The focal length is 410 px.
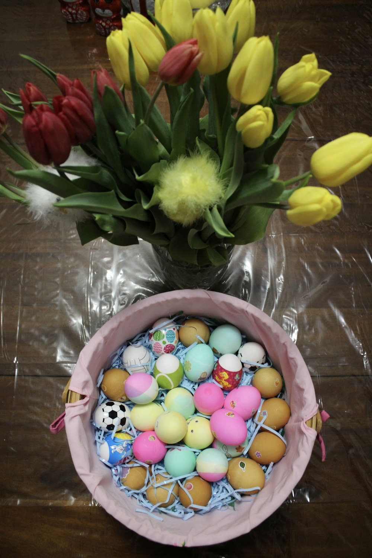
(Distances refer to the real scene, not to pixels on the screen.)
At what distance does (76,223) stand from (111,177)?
7cm

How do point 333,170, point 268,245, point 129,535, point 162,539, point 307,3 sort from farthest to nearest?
1. point 307,3
2. point 268,245
3. point 129,535
4. point 162,539
5. point 333,170

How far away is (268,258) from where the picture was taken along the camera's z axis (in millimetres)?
734

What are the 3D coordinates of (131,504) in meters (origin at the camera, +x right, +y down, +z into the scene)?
(-0.08, 0.31, 0.57)

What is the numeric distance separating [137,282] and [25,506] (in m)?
0.39

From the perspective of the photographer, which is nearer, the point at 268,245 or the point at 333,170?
the point at 333,170

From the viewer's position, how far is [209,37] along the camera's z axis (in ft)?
1.08

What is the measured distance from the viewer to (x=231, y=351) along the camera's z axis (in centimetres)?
65

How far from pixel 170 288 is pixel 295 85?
1.37ft

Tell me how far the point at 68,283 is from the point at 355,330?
506 millimetres

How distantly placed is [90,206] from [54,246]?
0.41 metres

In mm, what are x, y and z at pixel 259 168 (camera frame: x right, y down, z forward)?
(72, -108, 404)

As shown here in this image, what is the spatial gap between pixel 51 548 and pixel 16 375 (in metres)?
0.27

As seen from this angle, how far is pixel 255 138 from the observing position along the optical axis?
35 centimetres

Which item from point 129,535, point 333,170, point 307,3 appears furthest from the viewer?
point 307,3

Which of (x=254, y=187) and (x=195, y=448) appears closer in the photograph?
(x=254, y=187)

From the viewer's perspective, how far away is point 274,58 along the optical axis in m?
0.39

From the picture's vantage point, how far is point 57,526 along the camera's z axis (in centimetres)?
62

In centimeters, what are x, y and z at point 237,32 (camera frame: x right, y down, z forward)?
(5, -23, 38)

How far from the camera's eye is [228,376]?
629 millimetres

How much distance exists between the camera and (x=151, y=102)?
1.15 ft

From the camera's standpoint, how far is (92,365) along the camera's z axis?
58 cm

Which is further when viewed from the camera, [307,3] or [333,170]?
[307,3]
